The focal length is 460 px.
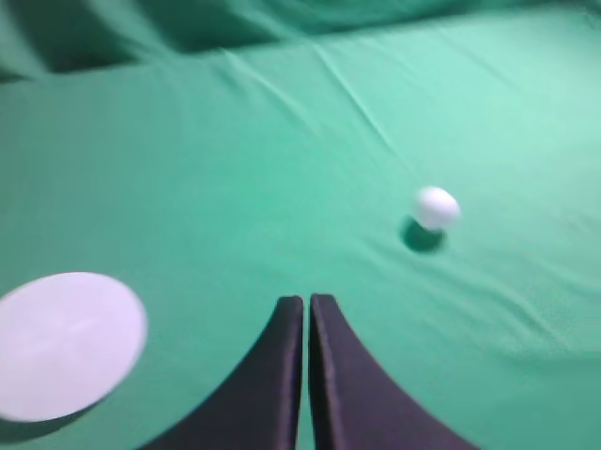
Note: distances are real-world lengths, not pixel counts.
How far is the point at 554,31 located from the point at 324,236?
1.953 ft

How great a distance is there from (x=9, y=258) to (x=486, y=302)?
0.410 metres

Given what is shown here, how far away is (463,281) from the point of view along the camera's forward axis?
16.00 inches

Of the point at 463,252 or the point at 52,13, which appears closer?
the point at 463,252

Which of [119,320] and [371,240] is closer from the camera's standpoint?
[119,320]

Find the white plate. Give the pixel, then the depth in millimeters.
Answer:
(66, 341), 346 millimeters

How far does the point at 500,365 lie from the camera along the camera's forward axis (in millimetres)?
354

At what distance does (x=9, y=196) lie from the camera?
17.84 inches

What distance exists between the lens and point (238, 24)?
69.0cm

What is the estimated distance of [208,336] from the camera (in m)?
0.362

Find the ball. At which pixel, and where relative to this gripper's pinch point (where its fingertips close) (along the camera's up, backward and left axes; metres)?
[435,206], offset (0.034, -0.293, -0.118)

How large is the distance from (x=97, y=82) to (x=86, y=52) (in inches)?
2.79

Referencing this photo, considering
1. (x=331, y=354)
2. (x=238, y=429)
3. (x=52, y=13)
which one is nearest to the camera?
(x=238, y=429)

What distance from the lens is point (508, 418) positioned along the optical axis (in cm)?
32.8

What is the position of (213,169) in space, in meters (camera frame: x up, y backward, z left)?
(0.042, -0.495, 0.093)

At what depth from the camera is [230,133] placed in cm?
53.7

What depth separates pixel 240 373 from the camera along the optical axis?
0.265 feet

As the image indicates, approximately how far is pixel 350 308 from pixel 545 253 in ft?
0.641

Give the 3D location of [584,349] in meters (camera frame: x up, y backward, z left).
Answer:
(-0.110, -0.365, -0.223)
